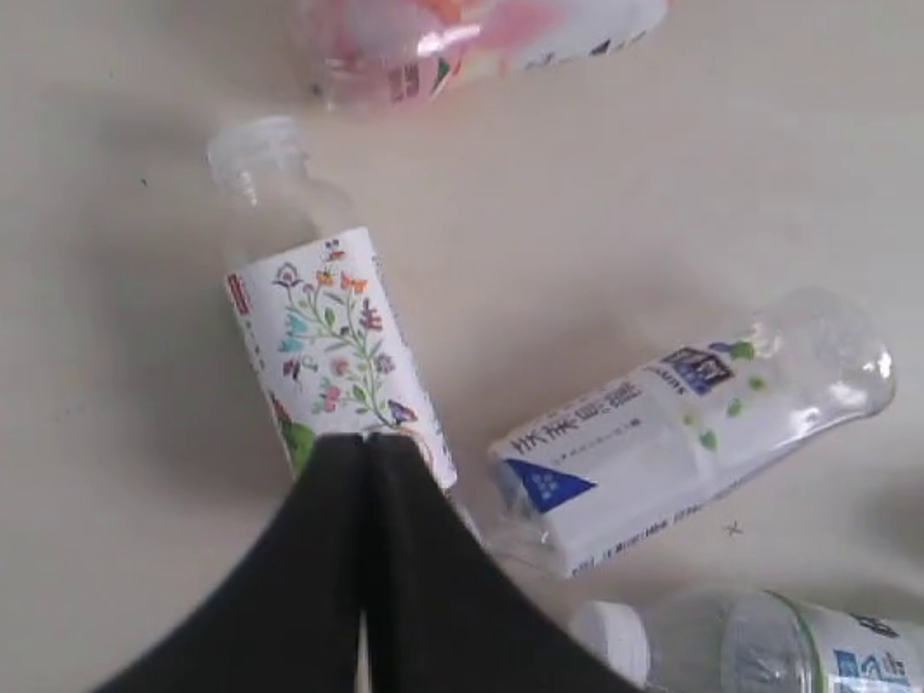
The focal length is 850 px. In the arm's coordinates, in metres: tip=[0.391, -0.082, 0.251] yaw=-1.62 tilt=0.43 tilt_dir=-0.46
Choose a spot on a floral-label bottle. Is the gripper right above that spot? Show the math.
Floral-label bottle: pixel (323, 325)
Where the gripper would land: (268, 369)
Offset right in the image ≈ 0.020 m
Offset up in the image ≈ 0.017 m
Image right, in the arm's axes = (cos(yaw), sin(yaw)) = (cos(-1.62), sin(-1.62)) = (-0.049, -0.999)
Image up, in the arm's axes = (-sin(yaw), cos(yaw)) = (0.999, -0.049)
Move = offset right · image right + offset up · image up = 0.020 · (-0.049, -0.999) + 0.017 · (0.999, -0.049) = (0.016, -0.021) m
Target = tip + move = (0.391, -0.082) + (0.016, -0.021) = (0.407, -0.103) m
Length of the move = √(0.016² + (-0.021)²) = 0.026 m
Lined up (within 0.02 m)? 0.026 ≥ 0.02, so no
